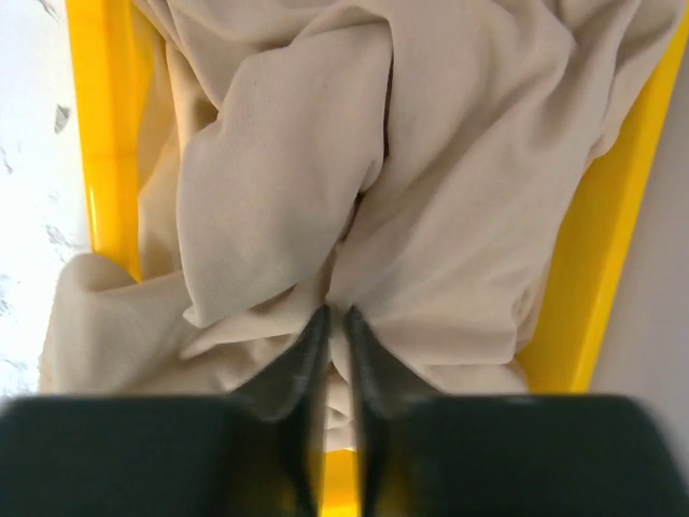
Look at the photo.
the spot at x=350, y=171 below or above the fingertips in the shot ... above
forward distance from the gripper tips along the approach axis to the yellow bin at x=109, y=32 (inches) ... 3
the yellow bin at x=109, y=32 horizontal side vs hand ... left
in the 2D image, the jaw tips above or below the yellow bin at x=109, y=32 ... below
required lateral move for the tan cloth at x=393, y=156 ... right
